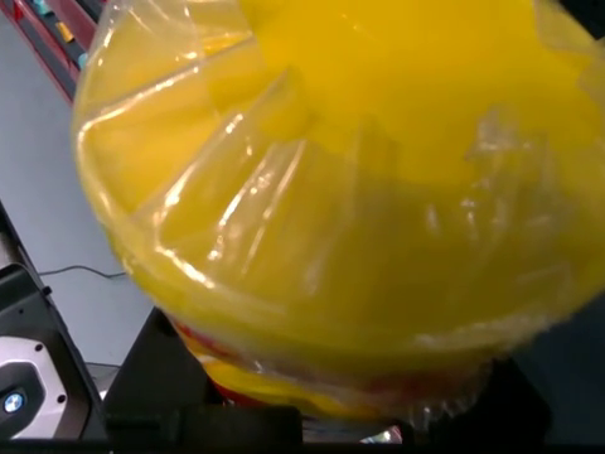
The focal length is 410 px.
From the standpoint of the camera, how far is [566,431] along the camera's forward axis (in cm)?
24.3

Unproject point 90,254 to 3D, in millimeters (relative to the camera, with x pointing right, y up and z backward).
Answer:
(-710, -92, -1329)

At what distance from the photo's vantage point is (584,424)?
0.243m

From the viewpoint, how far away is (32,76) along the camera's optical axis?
66.24 inches

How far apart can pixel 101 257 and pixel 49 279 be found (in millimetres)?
179

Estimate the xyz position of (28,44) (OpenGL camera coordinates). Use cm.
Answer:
(-121.9, 81.2, -174.1)

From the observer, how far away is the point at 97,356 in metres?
1.179

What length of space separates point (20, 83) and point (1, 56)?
22.1 centimetres

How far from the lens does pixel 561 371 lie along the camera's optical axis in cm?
25.6

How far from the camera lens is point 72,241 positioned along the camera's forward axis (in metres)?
1.349

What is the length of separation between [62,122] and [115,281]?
75.1 cm

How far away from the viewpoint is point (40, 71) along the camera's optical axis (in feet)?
5.560

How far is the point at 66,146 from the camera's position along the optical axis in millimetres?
1522

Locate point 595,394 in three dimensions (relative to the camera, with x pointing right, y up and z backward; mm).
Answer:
(165, -95, -251)

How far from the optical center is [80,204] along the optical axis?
1412 mm
